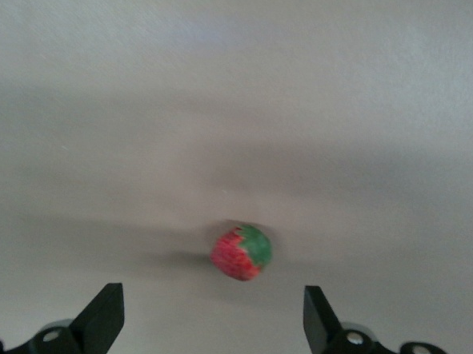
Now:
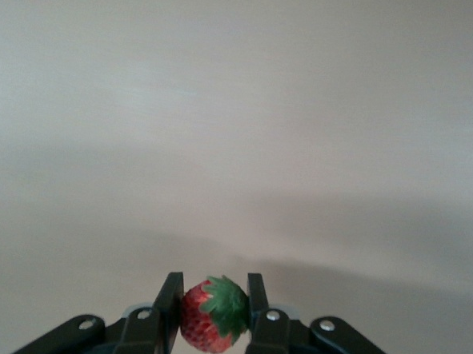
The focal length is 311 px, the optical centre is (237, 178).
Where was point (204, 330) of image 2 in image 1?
moved
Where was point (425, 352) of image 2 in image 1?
[102, 137]
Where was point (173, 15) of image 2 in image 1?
out of view
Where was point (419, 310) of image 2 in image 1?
[88, 82]
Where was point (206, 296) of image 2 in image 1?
moved
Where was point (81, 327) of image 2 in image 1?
on the gripper
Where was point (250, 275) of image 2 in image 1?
on the gripper
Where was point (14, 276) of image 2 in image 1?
out of view
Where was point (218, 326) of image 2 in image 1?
moved
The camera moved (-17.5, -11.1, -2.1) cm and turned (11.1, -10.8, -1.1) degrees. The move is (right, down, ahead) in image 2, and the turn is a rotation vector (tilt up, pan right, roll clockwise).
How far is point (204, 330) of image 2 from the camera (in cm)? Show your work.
Match in image 1: it moved, so can't triangulate
Depth ≈ 13.6 cm
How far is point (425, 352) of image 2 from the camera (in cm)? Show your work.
Match in image 1: (102, 137)
Lens distortion: small
Corrected for the turn = (102, 137) rotated by (-11.1, 10.8, 1.1) degrees = (168, 196)
Disparity in x = 168 − 425 = -257 px
Pixels from centre = 168 − 237 = -69 px
Depth = (focal length × move right − pixels from centre × move ahead) ÷ disparity = (311 × (-17.5) − (-69) × (-2.1)) ÷ (-257) = (-5442.5 − 144.9) ÷ (-257) = -5587.4 ÷ (-257) = 21.7 cm
